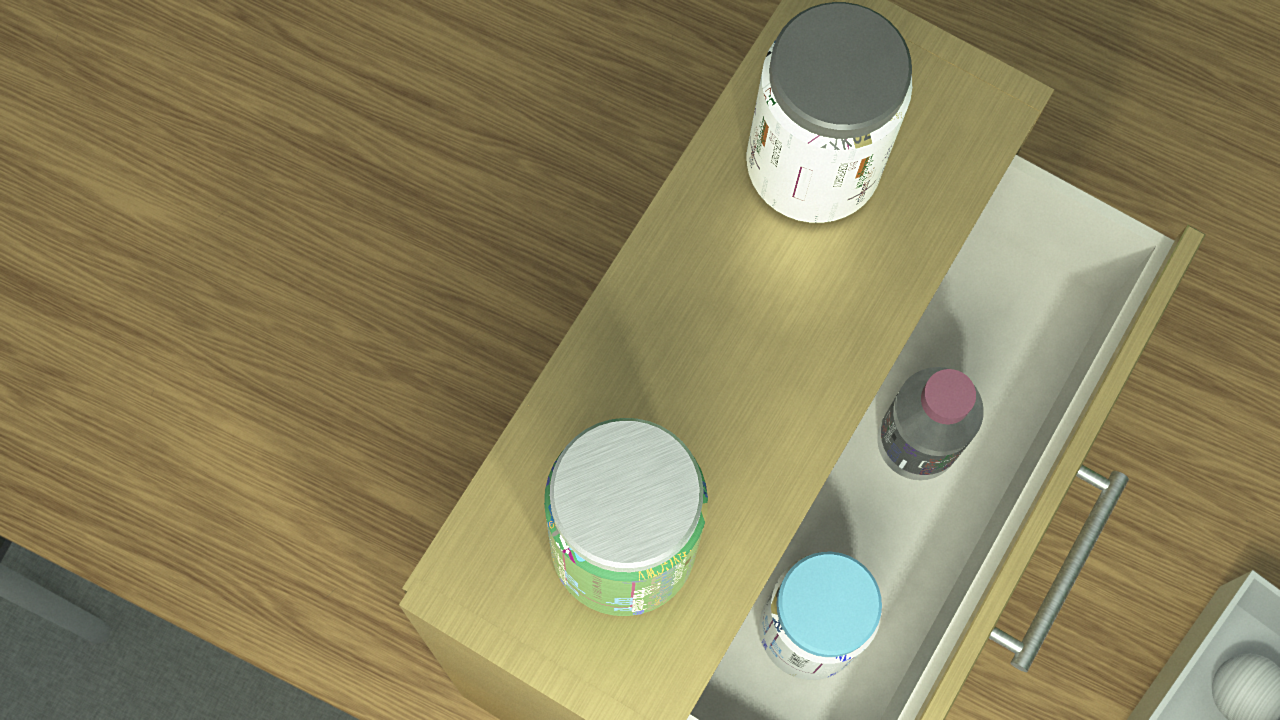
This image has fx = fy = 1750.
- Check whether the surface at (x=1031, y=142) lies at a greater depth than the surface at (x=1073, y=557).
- Yes.
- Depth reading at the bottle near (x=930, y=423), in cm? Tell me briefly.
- Around 103.2 cm.
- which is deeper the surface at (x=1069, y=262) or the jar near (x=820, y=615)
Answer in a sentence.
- That's the surface at (x=1069, y=262).
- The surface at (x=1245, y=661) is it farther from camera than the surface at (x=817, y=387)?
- Yes.
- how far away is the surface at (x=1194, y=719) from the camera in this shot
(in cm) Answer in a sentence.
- The camera is 137.7 cm from the surface at (x=1194, y=719).
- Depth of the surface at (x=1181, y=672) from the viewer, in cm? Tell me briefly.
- Close to 131.6 cm.
